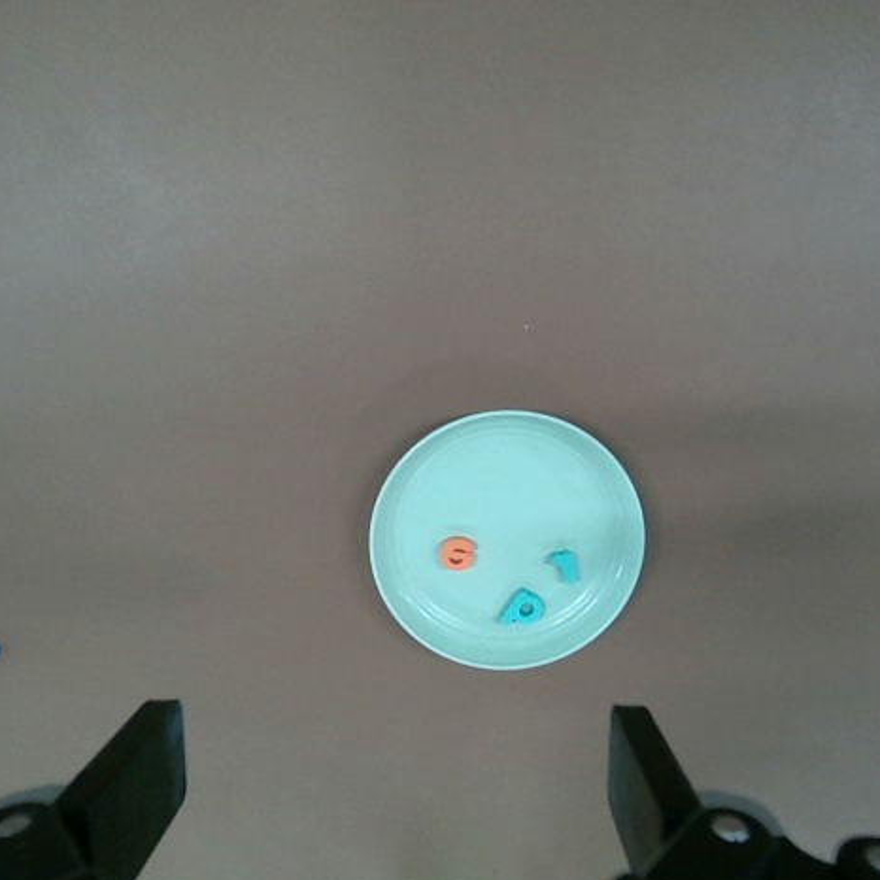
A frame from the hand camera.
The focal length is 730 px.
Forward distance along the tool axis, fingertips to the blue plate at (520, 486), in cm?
37.5
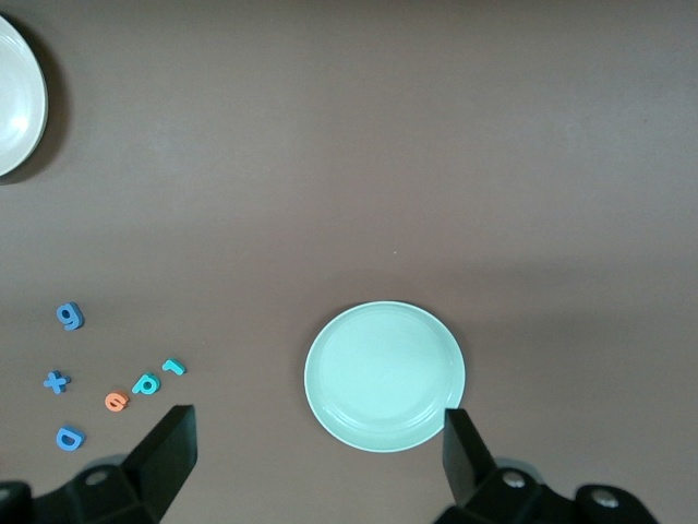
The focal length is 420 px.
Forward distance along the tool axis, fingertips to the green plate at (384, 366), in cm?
36.5
